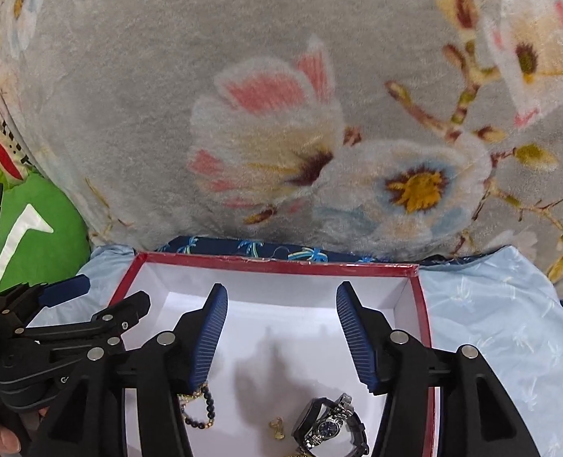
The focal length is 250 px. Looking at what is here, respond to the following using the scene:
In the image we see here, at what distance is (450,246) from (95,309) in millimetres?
590

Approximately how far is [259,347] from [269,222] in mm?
161

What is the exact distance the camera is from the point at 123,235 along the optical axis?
0.425 m

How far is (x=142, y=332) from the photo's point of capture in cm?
27.8

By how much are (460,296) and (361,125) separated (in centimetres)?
25.5

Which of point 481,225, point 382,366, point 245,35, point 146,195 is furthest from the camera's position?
point 146,195

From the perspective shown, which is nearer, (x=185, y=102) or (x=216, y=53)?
(x=216, y=53)

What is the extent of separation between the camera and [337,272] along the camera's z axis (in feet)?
0.798

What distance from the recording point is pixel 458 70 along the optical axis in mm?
139

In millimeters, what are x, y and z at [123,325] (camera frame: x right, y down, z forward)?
(-96, 59, 123)

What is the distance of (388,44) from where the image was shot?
0.477ft

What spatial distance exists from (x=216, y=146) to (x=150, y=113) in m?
0.086

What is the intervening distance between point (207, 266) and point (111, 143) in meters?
0.212

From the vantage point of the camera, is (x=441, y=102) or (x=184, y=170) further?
(x=184, y=170)

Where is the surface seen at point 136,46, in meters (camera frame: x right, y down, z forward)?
(-0.140, -0.175, 0.164)

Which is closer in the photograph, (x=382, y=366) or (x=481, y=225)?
(x=382, y=366)

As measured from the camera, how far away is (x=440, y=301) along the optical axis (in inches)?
10.61

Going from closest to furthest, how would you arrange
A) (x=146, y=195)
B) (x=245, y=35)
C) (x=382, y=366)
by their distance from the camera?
(x=382, y=366), (x=245, y=35), (x=146, y=195)

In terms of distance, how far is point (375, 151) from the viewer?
8.93 inches

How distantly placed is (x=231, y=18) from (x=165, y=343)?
0.712ft

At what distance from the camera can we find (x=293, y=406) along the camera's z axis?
0.218 metres

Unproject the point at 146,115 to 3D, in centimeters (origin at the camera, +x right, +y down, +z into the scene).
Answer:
(-14.9, -12.4, 22.7)

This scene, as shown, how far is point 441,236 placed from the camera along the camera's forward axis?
297mm
